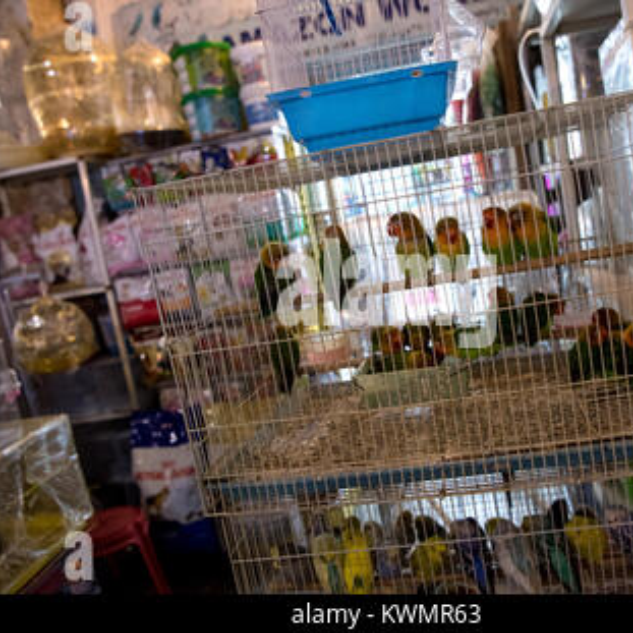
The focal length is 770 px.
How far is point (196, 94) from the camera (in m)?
2.00
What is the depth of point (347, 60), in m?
1.25
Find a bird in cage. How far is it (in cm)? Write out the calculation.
Pixel: (560, 546)
Endpoints: (552, 503), (570, 591)
Span in pixels = sqrt((570 - 552)**2 + (591 - 503)**2) = 90 px
Real span ~ 14.8 cm
Depth = focal length * real span / span in pixels = 770 * 14.8 / 90 = 126.6 cm
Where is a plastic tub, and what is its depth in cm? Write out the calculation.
Pixel: (369, 106)
Endpoints: (288, 121), (452, 88)
Span in pixels = sqrt((452 - 288)**2 + (121 - 88)**2) = 167 px
Real span ~ 24.8 cm
Depth = focal length * real span / span in pixels = 770 * 24.8 / 167 = 114.3 cm
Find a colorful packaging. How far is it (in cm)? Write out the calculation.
Pixel: (165, 467)
Endpoints: (149, 412), (180, 522)
Span in pixels = sqrt((180 - 149)**2 + (522 - 412)**2) = 114 px
Real span ~ 29.6 cm
Depth = focal length * real span / span in pixels = 770 * 29.6 / 114 = 199.9 cm
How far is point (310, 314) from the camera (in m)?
1.24
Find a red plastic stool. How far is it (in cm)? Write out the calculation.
Pixel: (127, 536)
Endpoints: (98, 511), (169, 591)
Span in pixels = sqrt((169 - 98)**2 + (591 - 511)**2) = 107 px
Real span ~ 25.3 cm
Depth = focal length * real span / span in pixels = 770 * 25.3 / 107 = 182.1 cm
